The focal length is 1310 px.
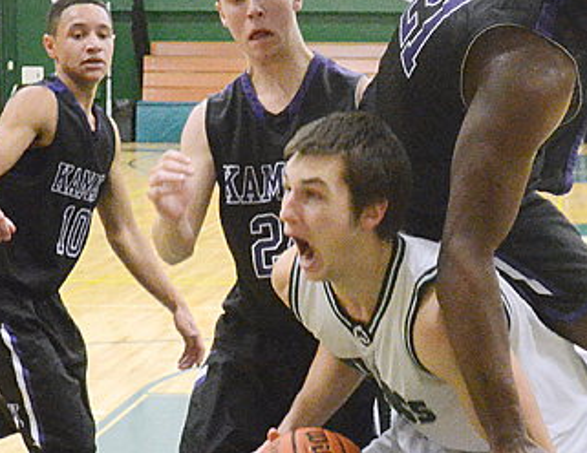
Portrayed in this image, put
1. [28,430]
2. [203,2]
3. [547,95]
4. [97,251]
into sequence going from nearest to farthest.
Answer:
[547,95] → [28,430] → [97,251] → [203,2]

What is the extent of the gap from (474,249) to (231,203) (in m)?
1.00

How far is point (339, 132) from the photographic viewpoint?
2.34 metres

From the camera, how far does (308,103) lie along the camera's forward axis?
3062 mm

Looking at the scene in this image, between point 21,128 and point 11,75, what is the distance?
22053 millimetres

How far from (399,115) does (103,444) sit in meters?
3.19

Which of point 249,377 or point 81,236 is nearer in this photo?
point 249,377

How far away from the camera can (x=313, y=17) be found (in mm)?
24290

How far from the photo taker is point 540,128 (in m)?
2.22

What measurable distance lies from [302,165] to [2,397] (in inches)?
67.2

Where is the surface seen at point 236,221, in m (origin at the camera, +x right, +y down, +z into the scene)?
(-0.13, -0.01, 3.07)

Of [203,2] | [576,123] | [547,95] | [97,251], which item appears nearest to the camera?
[547,95]

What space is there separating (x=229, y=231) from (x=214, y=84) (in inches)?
821

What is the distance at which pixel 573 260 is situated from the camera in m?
2.81

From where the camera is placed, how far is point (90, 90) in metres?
3.79

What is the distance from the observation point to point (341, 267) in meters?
2.34

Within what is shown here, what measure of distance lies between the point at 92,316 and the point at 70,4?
4826mm

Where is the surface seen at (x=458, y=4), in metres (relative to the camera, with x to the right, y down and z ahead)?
(0.30, -0.41, 2.42)

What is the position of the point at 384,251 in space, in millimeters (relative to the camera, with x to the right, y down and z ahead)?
(166, 45, 2381)

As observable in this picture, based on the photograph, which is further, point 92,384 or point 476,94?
point 92,384

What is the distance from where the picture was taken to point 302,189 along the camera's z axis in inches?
91.2

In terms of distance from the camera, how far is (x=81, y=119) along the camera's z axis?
12.2 feet

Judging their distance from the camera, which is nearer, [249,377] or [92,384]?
[249,377]
